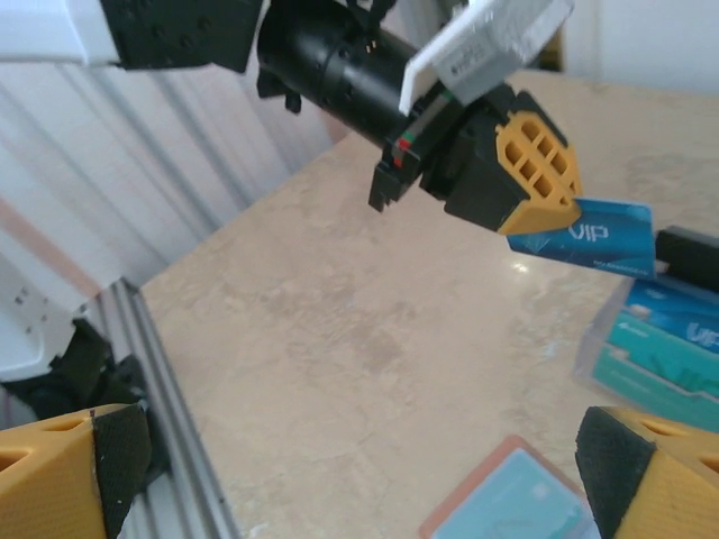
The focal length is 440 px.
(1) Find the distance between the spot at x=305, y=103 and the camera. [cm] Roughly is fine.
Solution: Estimated at 80 cm.
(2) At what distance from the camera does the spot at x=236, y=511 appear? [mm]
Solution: Around 394 mm.
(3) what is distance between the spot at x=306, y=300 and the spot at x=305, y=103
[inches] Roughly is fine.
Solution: Around 17 in.
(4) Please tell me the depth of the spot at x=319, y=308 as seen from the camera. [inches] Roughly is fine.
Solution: The depth is 21 in.
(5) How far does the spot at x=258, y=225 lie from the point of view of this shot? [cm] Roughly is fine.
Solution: I'd estimate 71 cm.
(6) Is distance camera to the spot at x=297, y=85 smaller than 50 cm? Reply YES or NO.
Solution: YES
